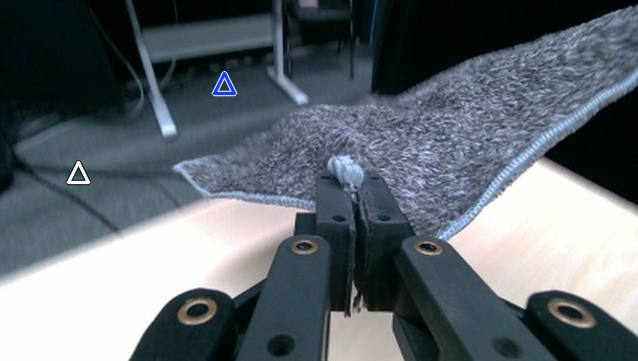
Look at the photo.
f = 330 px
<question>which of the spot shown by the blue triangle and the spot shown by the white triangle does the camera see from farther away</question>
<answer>The spot shown by the blue triangle.</answer>
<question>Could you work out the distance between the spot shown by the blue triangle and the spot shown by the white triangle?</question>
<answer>3.3 feet.</answer>
